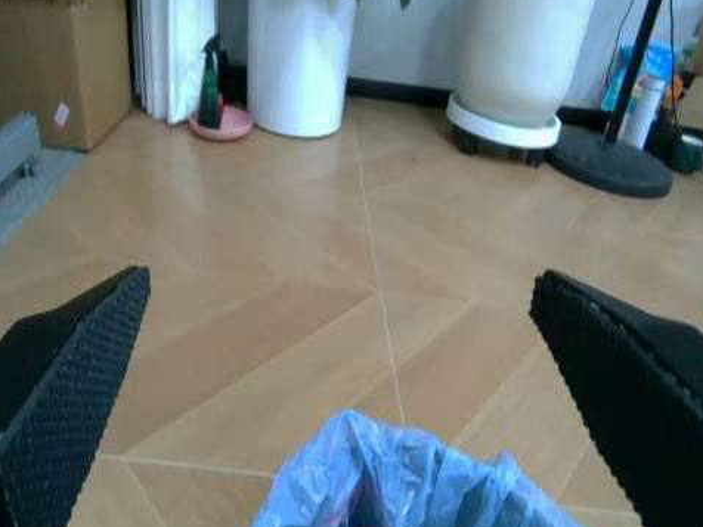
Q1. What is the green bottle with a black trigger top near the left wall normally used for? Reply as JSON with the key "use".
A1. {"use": "spraying liquid"}

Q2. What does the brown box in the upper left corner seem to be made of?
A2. Cardboard

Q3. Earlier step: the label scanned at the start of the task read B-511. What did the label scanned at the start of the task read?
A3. B-511

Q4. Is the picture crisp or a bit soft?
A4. A bit soft

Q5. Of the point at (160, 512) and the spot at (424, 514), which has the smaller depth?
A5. the spot at (424, 514)

